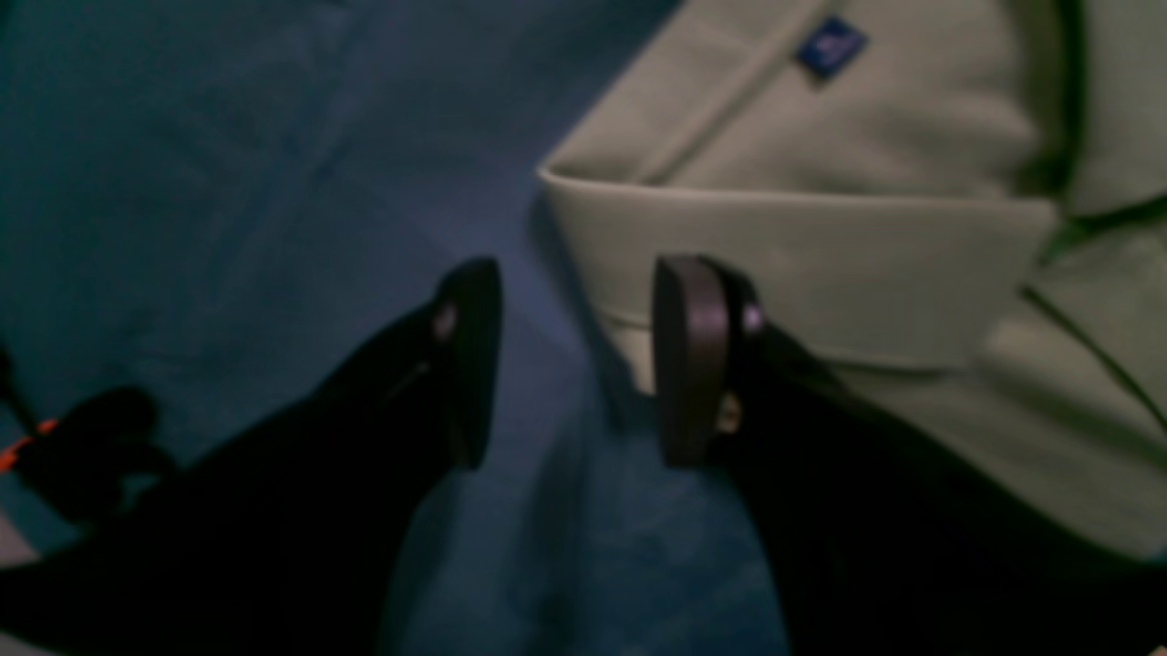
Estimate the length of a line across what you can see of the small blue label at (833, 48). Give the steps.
True size ~ 1.3 cm
Edge pixels: (816, 32), (848, 62)
Size in pixels = sqrt((848 - 816)**2 + (62 - 32)**2) = 44 px
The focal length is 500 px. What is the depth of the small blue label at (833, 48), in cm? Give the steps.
Distance = focal length * true size / size in pixels = 500 * 1.3 / 44 = 14.8 cm
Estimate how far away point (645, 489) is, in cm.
21.4
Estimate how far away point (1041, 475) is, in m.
0.180
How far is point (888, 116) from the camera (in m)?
0.152
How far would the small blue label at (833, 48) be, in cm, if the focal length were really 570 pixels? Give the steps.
Distance = focal length * true size / size in pixels = 570 * 1.3 / 44 = 16.8 cm
